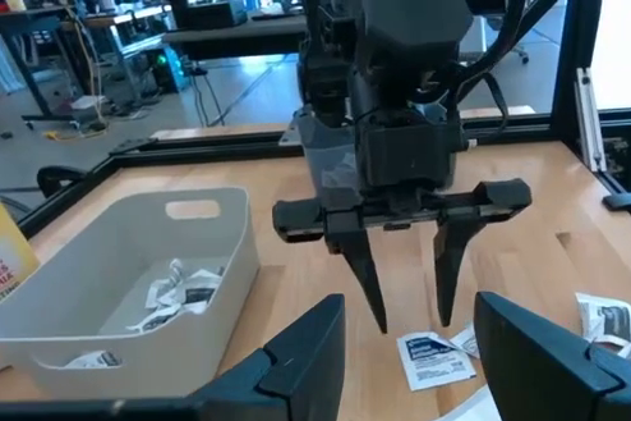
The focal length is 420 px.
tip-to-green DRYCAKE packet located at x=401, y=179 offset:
Not found.
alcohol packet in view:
Yep.
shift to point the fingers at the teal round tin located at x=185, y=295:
Teal round tin not visible.
